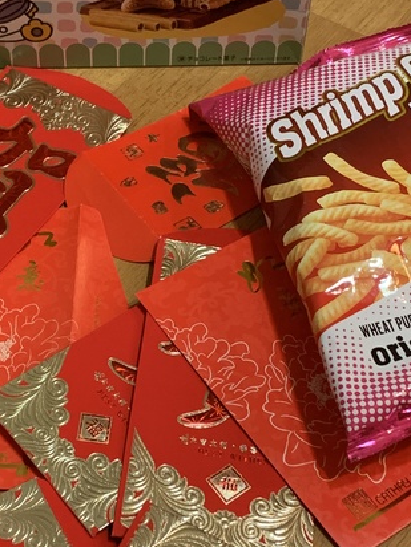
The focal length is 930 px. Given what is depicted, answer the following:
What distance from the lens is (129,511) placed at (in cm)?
59

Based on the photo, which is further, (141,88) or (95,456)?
(141,88)

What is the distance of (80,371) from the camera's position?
2.13 feet

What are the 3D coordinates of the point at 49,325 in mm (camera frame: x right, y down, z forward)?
(-115, 39, 681)

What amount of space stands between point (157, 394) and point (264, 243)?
0.53ft

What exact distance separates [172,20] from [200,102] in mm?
85

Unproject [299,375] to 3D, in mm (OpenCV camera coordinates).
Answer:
(67, 73, 670)

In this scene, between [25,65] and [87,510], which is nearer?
[87,510]

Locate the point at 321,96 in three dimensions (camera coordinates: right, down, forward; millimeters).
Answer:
(89, -137, 740)

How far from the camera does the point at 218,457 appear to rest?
0.62 meters

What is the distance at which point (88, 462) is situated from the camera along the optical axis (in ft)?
2.01

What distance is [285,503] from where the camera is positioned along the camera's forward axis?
614 millimetres

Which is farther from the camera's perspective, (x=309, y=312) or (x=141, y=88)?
(x=141, y=88)

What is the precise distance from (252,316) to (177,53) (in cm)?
29

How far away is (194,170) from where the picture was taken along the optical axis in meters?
0.79

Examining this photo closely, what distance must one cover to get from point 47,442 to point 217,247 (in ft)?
0.69

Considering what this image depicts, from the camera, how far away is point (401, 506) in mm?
623

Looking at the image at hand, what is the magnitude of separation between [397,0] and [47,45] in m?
0.36

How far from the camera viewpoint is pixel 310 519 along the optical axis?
2.00 feet

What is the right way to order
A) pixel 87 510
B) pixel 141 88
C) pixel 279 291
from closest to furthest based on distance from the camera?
pixel 87 510, pixel 279 291, pixel 141 88

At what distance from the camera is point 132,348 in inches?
26.4

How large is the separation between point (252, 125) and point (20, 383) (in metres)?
0.27

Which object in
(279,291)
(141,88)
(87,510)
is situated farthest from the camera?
(141,88)
